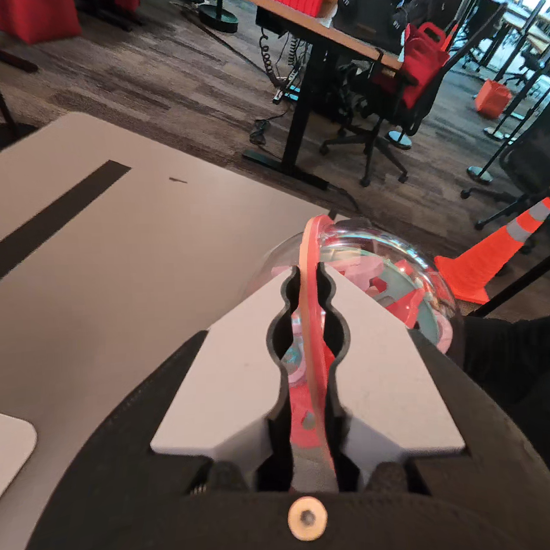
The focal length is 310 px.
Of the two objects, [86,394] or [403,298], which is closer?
[403,298]

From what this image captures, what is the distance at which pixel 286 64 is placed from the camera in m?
3.226

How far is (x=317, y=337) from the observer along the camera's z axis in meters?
0.131

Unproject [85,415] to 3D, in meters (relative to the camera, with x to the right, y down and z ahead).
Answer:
(-0.233, 0.179, 0.405)

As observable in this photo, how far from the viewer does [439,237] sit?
79.57 inches

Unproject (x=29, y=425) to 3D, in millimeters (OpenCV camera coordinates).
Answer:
(-284, 179, 387)

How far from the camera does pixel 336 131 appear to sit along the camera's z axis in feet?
8.594

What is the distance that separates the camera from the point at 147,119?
2086mm

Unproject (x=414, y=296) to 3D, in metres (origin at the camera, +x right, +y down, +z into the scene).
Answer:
(0.076, 0.012, 0.161)

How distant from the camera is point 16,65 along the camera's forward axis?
209.7cm

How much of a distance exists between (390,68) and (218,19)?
8.008 ft

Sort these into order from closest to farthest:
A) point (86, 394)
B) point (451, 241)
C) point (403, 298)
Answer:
point (403, 298)
point (86, 394)
point (451, 241)

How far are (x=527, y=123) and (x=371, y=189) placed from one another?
3.258m

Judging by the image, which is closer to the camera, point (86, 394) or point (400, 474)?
point (400, 474)

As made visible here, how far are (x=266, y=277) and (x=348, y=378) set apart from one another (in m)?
0.123

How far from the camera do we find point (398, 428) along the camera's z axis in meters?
0.061

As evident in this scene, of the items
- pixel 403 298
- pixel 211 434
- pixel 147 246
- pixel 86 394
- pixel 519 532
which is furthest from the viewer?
pixel 147 246

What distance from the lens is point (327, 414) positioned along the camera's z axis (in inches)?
2.96

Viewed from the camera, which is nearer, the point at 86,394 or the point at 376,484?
the point at 376,484

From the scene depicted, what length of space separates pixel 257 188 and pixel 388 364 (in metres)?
0.729

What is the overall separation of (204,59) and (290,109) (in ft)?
2.763

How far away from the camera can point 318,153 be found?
2317 mm

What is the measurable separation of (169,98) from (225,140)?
1.717ft
